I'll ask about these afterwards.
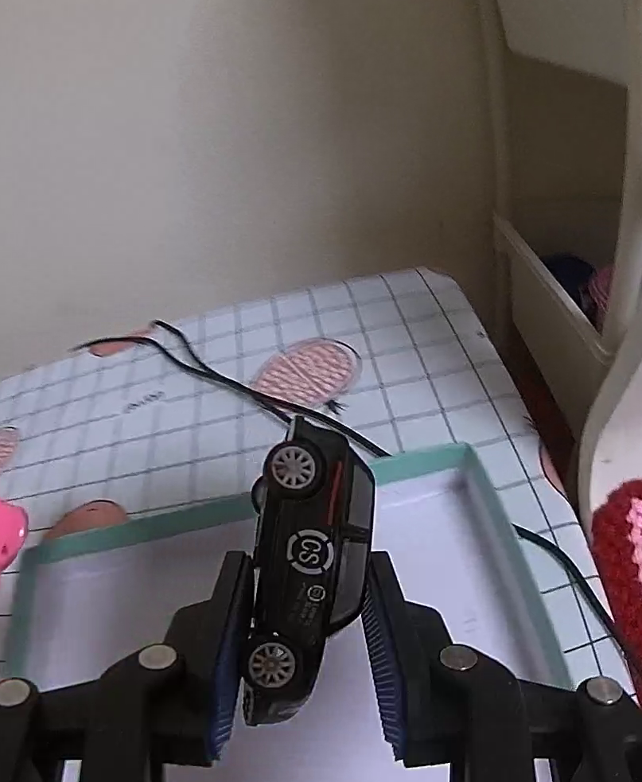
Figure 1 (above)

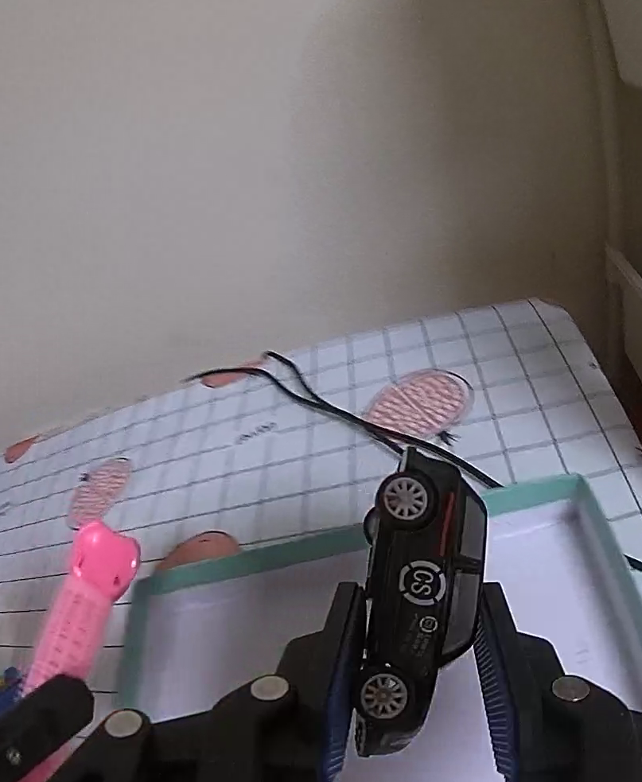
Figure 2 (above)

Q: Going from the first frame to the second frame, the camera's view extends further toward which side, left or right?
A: left
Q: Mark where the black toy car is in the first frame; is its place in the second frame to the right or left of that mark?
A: right
